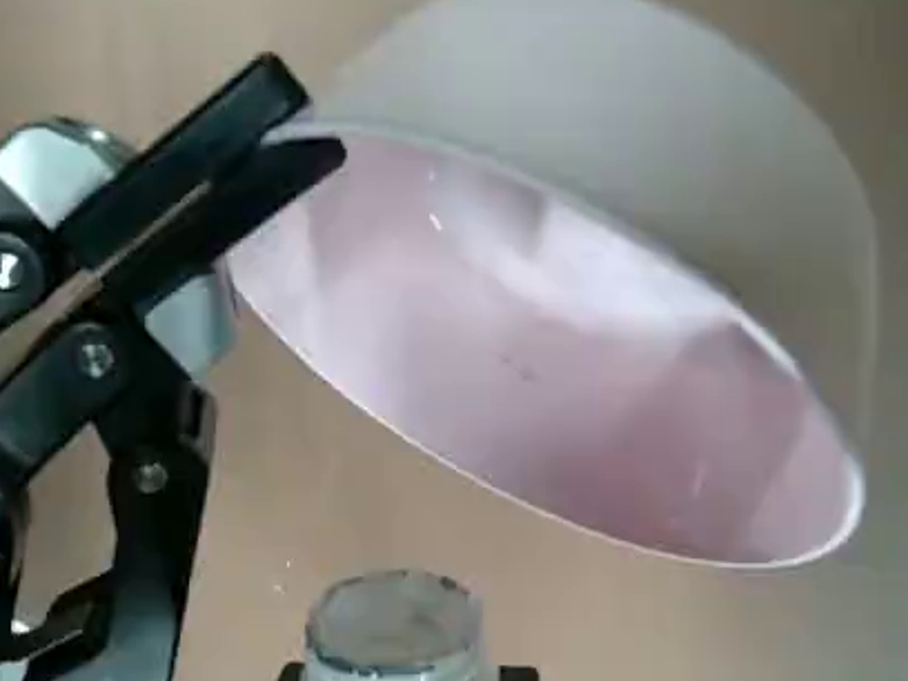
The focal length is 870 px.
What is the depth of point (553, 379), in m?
0.21
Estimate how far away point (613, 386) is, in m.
0.21
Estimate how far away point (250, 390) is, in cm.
45.5
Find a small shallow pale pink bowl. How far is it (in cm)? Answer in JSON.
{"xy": [581, 265], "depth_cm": 20.6}
